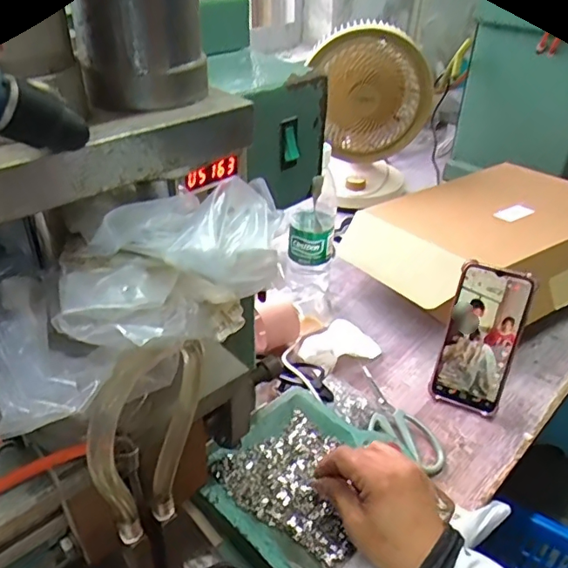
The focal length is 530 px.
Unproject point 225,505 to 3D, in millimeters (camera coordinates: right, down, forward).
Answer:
(-49, 184, 438)

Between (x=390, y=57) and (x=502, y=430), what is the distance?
67.2cm

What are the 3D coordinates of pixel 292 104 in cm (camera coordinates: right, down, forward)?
(0.5, -10.6, 31.5)

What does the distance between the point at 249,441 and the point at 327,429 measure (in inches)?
3.06

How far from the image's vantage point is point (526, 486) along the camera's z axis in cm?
136.5

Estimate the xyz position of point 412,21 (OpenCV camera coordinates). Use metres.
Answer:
(0.352, -0.719, 1.449)

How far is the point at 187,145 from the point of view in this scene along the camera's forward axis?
0.16 metres

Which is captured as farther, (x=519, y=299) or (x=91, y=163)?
(x=519, y=299)

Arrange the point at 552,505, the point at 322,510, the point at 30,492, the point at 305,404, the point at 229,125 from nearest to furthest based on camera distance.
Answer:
the point at 229,125 < the point at 30,492 < the point at 322,510 < the point at 305,404 < the point at 552,505

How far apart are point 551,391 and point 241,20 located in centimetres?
56.5

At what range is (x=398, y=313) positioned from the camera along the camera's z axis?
758 millimetres

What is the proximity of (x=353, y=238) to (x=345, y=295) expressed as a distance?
0.498 ft

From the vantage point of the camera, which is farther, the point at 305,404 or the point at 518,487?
the point at 518,487

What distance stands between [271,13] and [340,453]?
4.148 ft

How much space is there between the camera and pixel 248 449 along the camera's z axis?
0.49 m

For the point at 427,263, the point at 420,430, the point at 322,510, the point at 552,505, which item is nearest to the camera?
the point at 322,510

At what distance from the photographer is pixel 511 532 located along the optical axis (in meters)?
0.92

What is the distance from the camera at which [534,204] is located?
1.11 metres

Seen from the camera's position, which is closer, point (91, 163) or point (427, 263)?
point (91, 163)

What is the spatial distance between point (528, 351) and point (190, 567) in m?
0.58

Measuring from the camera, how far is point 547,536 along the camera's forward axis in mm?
875

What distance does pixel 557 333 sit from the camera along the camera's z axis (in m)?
0.73

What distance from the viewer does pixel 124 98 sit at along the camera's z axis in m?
0.16
